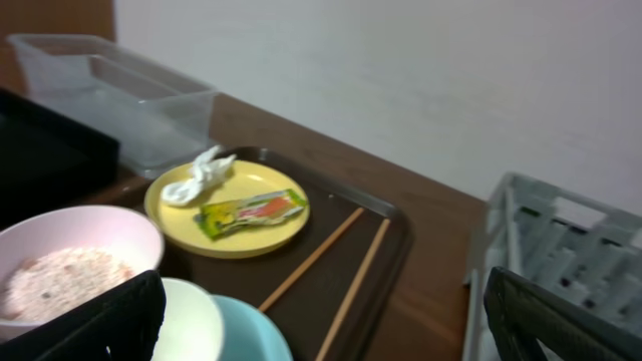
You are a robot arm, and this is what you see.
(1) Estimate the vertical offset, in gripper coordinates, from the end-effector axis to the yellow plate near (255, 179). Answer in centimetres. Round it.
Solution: The TCP, moving up or down in the gripper frame to center on the yellow plate near (255, 179), needs to go 12 centimeters down.
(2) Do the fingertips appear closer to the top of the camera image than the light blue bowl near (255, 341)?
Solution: Yes.
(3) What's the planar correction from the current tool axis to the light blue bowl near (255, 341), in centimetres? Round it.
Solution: 4 centimeters to the left and 12 centimeters down, roughly.
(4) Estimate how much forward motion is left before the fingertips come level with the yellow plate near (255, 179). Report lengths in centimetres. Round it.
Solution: 34 centimeters.
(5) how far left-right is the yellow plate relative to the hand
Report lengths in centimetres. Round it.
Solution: About 9 centimeters to the left.
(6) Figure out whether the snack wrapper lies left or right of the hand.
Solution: Looks like left.
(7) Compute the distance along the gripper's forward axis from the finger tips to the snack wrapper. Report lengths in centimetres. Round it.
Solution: 27 centimeters from the fingertips.
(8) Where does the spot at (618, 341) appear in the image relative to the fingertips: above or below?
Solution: The spot at (618, 341) appears below the fingertips in the image.
